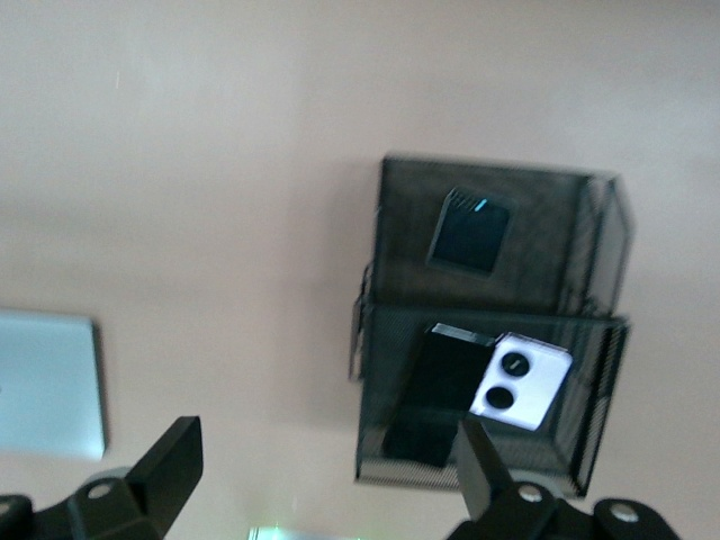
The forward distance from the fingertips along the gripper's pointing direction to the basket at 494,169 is 37 centimeters.
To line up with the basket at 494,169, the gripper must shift right.
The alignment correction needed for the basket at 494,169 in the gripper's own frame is 17 centimeters right and 14 centimeters up.
